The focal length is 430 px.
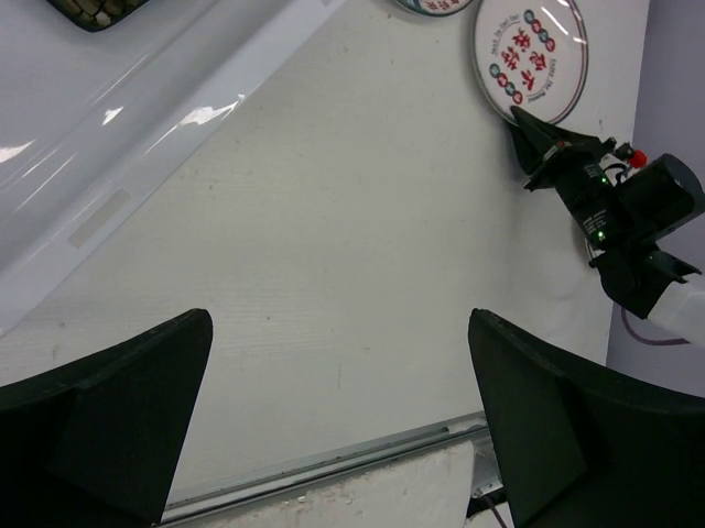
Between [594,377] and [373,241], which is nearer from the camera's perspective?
[594,377]

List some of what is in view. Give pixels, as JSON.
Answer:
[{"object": "dark patterned plate", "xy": [97, 9]}]

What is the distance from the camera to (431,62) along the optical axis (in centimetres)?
49.3

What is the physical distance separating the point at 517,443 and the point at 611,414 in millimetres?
45

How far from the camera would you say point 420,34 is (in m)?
0.48

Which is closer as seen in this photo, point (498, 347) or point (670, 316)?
point (498, 347)

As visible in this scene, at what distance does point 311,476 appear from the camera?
18.99 inches

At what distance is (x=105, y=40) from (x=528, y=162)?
468mm

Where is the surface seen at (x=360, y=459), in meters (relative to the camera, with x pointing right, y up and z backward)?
(0.006, -0.229, -0.517)

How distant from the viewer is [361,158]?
460mm

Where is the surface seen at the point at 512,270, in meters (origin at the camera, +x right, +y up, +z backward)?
(0.224, 0.000, -0.613)

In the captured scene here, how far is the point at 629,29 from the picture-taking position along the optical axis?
2.283 ft

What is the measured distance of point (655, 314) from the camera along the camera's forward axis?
44.2 centimetres

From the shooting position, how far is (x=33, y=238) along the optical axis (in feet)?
0.69

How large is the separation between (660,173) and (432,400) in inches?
14.39

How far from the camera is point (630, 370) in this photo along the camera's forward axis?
79.0cm

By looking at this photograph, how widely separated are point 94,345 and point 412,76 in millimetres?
417

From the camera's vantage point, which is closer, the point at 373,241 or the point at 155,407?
the point at 155,407
